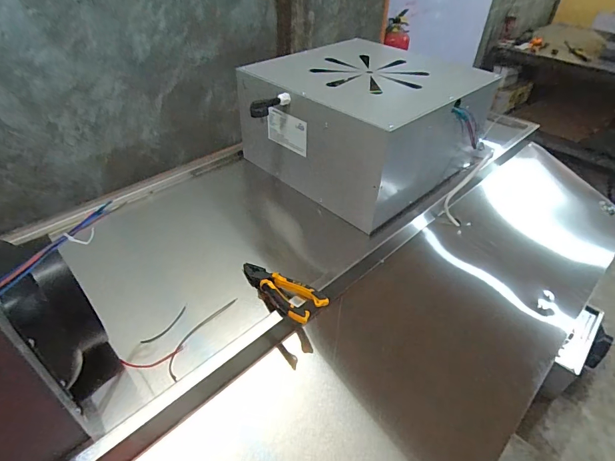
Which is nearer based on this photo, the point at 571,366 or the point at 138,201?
the point at 138,201

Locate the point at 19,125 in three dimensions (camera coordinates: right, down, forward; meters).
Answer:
(-0.779, -0.284, 1.014)

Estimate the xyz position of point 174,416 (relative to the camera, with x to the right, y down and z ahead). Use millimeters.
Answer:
(-170, 238, 480)

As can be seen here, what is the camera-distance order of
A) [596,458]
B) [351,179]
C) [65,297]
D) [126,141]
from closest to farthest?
1. [65,297]
2. [351,179]
3. [126,141]
4. [596,458]

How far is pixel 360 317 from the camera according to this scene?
2.142ft

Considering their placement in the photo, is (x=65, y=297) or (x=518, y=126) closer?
(x=65, y=297)

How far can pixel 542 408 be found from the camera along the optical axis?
1481 millimetres

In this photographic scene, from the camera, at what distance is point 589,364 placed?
4.855 ft

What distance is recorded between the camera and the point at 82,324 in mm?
451

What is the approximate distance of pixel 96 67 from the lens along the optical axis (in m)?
1.062

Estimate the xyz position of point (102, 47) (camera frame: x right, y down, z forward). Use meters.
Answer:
(-0.567, -0.507, 1.040)

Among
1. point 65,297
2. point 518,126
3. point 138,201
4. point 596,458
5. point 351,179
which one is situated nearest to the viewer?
point 65,297

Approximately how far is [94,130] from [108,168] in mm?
138

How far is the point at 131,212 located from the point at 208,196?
0.211 m

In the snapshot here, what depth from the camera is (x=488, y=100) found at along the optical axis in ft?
2.655

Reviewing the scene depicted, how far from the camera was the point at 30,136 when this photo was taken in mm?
1055

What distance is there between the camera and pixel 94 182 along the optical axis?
1.238 meters

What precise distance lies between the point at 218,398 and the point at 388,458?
0.256 metres

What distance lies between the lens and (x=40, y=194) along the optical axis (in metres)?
1.133

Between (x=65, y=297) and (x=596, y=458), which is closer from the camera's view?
(x=65, y=297)

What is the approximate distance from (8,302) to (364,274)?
514 millimetres

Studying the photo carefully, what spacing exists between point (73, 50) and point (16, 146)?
31.1 cm

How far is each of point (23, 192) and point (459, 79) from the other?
1202mm
